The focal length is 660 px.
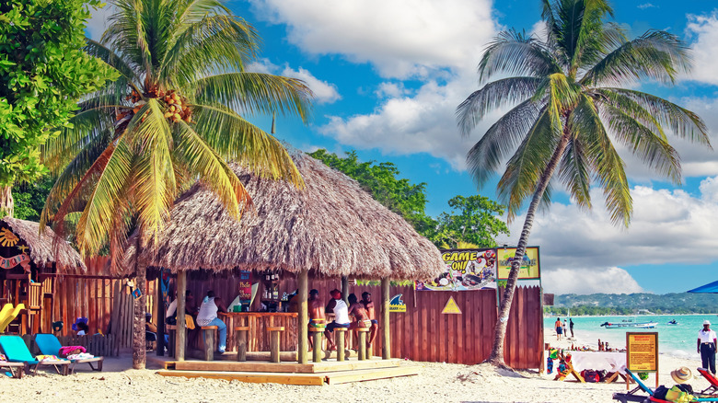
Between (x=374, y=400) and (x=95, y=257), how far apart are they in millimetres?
12012

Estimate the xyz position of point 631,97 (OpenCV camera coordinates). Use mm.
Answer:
(6711, -2578, 16375)

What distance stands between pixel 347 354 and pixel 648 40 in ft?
33.5

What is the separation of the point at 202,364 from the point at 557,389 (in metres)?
6.87

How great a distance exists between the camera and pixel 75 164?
12859 mm

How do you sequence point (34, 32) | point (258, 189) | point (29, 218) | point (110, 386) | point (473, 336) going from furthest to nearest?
point (29, 218)
point (473, 336)
point (258, 189)
point (110, 386)
point (34, 32)

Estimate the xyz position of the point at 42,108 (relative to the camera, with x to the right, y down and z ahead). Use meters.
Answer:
(-3.99, -1.18, 8.37)

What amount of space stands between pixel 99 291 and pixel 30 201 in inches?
292

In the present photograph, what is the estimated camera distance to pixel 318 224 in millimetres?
12594

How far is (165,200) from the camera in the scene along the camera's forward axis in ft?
39.9

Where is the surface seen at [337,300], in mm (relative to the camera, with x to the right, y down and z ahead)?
(-435, 1992, 13359)

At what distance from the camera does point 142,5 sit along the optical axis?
12641 mm

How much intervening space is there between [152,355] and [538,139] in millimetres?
10414

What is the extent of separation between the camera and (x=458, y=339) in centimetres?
1698

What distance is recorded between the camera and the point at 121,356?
1673cm

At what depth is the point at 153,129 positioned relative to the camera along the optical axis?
1159 cm

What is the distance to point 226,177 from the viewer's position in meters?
11.9

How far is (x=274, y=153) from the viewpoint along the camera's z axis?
41.4ft

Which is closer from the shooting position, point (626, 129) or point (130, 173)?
point (130, 173)

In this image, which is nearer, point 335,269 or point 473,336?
point 335,269

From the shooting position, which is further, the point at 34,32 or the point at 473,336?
the point at 473,336

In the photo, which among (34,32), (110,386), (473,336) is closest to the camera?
(34,32)

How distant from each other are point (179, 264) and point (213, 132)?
259cm
